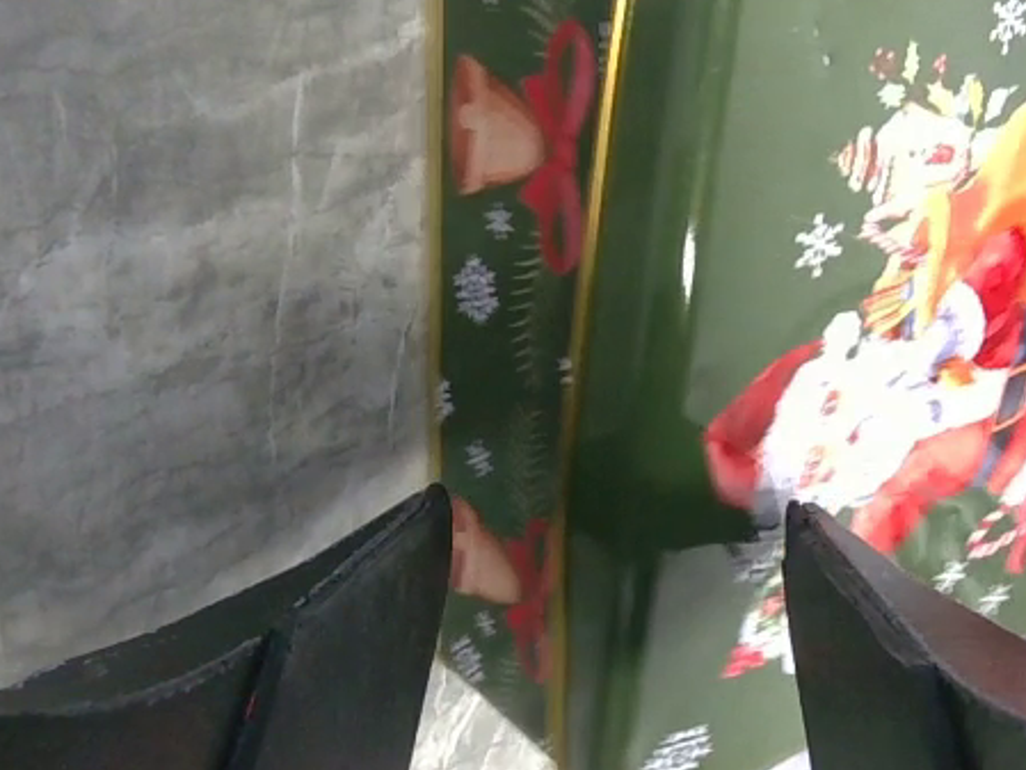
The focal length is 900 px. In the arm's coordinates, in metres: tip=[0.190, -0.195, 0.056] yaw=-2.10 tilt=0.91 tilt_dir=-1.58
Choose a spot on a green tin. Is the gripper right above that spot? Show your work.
Green tin: at (924, 135)
Spot straight below the gripper: (614, 516)
Offset right in the image ≈ 0.045 m
Offset up in the image ≈ 0.059 m
Image right, in the arm's axes = (cos(yaw), sin(yaw)) = (cos(-2.10), sin(-2.10)) = (-0.505, -0.863)
Image up, in the arm's axes = (-sin(yaw), cos(yaw)) = (0.863, -0.505)
Move = offset right · image right + offset up · image up = 0.045 · (-0.505, -0.863) + 0.059 · (0.863, -0.505) = (0.028, -0.069) m
New position = tip + move = (0.190, -0.195) + (0.028, -0.069) = (0.218, -0.264) m
Distance to move = √(0.028² + (-0.069)²) = 0.074 m
Lined up (within 0.02 m)? 0.074 ≥ 0.02, so no
